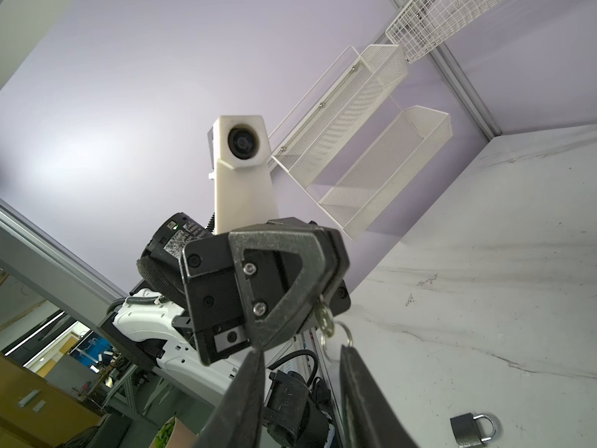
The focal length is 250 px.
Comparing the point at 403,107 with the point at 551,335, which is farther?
the point at 403,107

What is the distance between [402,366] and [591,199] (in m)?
0.388

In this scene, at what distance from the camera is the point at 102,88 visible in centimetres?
56.9

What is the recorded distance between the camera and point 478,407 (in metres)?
0.332

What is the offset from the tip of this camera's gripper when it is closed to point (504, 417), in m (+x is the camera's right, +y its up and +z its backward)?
(0.248, -0.170, -0.211)

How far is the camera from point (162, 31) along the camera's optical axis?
559 mm

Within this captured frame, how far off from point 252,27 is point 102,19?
0.324 meters

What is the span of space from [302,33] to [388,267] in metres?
0.585

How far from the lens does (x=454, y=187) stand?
2.182 feet

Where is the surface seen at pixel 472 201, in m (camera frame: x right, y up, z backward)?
(0.405, 0.051, -0.582)

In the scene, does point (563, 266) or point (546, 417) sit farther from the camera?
point (563, 266)

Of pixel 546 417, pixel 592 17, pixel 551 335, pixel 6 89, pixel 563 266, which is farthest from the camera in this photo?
pixel 6 89

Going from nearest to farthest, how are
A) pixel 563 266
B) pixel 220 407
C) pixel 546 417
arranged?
pixel 220 407 < pixel 546 417 < pixel 563 266

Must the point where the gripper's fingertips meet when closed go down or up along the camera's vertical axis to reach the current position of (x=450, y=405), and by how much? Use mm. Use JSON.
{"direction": "down", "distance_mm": 189}

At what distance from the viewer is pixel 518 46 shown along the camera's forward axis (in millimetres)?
502

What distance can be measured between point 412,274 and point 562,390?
0.986 ft

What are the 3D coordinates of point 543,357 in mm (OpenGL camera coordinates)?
(304, -154, -314)

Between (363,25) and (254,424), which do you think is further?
(363,25)

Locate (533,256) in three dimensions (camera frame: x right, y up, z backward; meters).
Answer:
(0.374, -0.048, -0.400)

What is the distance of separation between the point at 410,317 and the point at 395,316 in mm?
37

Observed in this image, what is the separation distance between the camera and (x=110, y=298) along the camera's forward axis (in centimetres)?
66.1

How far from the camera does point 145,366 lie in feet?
1.374

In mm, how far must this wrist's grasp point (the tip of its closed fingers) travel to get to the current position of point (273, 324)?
33

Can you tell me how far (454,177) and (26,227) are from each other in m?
1.118

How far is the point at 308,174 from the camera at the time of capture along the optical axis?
0.552 m

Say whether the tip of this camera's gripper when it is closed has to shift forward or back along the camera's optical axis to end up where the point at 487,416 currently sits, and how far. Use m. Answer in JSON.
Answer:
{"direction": "forward", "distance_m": 0.219}

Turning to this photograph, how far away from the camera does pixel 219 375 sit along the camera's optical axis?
0.423 m
